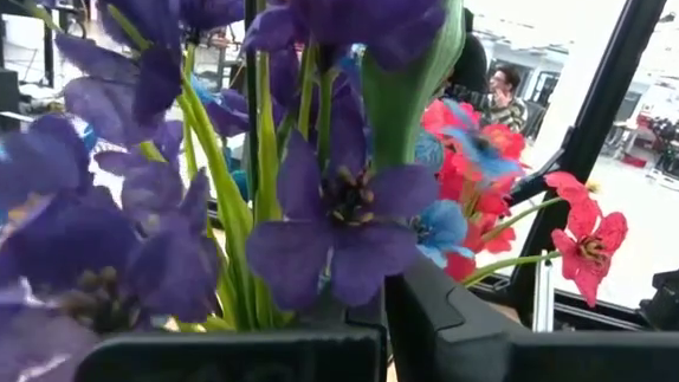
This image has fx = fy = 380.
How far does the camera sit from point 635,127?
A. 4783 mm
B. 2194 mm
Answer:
A
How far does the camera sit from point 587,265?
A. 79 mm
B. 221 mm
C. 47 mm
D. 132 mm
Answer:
D
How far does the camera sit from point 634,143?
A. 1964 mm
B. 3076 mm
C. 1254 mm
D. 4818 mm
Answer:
D
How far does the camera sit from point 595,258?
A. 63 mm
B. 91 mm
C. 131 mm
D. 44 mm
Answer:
C
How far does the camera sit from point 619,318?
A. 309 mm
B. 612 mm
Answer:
B
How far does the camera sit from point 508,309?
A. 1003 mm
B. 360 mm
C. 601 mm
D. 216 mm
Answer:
C
